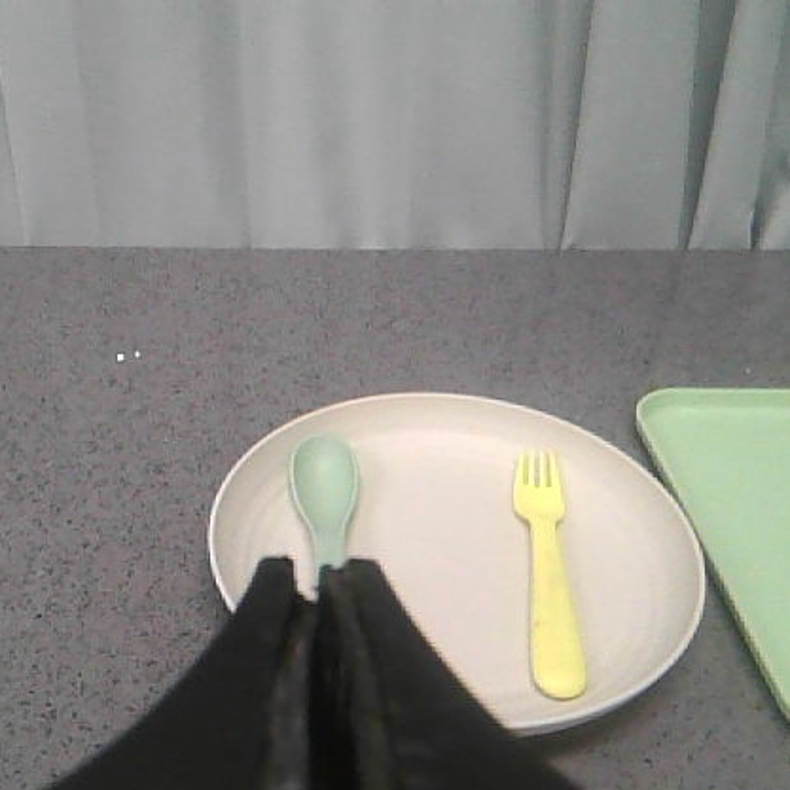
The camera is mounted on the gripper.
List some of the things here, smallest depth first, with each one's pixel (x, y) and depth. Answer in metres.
- yellow fork: [559, 669]; 0.383 m
- green spoon: [323, 470]; 0.477 m
- white plate: [434, 512]; 0.479 m

